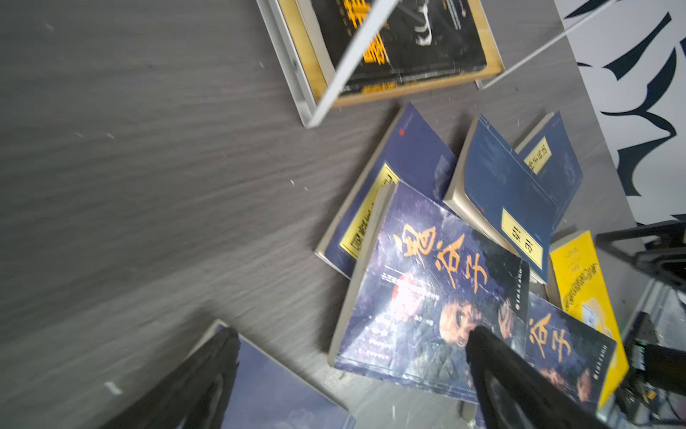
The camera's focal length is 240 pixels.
For a person facing the camera, which one is on their right, the outermost navy book at [437, 282] or the yellow cartoon book at [580, 294]?
the outermost navy book
Would moving the outermost navy book at [437, 282] leftward in the camera view bring it horizontally closer to the yellow cartoon book at [580, 294]?
no
